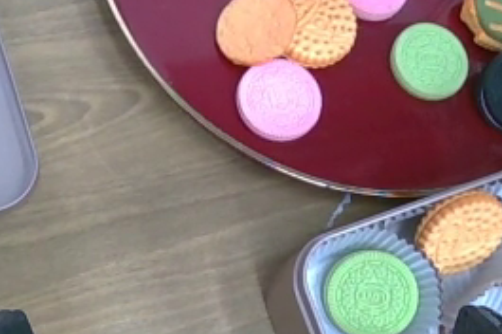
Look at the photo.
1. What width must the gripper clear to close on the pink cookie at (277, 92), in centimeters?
Close to 4.4 centimeters.
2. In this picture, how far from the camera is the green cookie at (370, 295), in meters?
It's about 0.356 meters away.
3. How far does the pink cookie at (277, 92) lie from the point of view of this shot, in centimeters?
Looks like 38.0 centimeters.
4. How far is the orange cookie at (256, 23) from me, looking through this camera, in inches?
That's 15.0 inches.
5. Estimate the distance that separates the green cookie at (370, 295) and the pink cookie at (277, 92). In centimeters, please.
Straight line: 11.4 centimeters.
